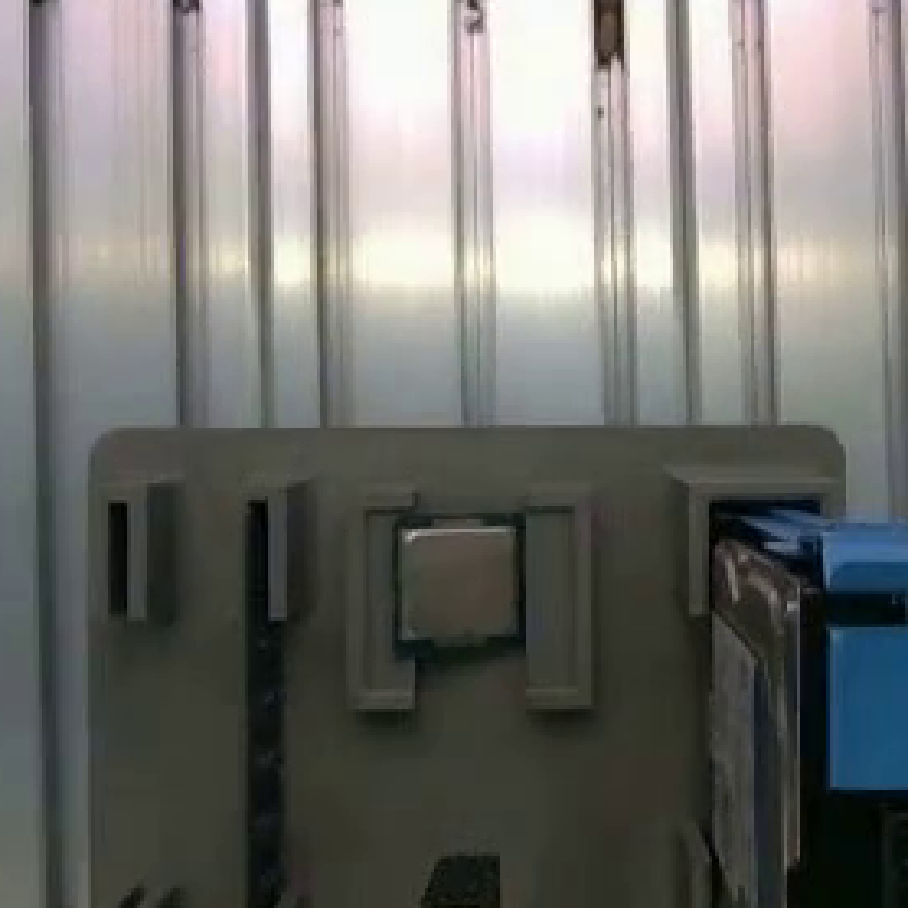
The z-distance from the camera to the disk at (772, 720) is 23.0cm.
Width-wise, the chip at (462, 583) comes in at 3.3cm.
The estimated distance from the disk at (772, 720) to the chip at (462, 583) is 13.6cm.
